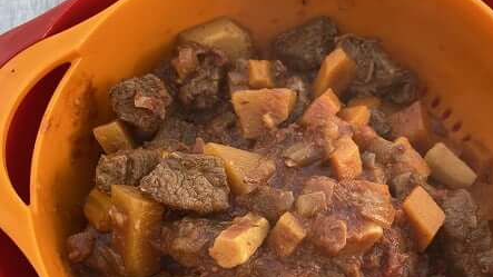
For the log: distance between the chunk of beef @ (189, 182) and the potato chunk @ (136, 230)? Tell me briefly. Answer: About 3 centimeters, straight-line.
What's the range from the camera to point (293, 266)? Tell me briefly. Answer: Its depth is about 44 centimeters.
distance camera point (338, 150)
Tell me briefly. Answer: Looks like 46 centimeters.
Find the depth of the chunk of beef @ (189, 182). Tell me briefly. Answer: 44 centimeters.
Give me the range from the camera to the potato chunk @ (136, 230). Tell me briefly. Answer: Depth: 45 centimeters.
If I'm looking through this camera, how far away is point (440, 218)? Tell me briefly. Answer: Depth: 47 centimeters.
How far into the scene is point (81, 276), counting from the camera? Tell me briefly. Answer: Close to 48 centimeters.
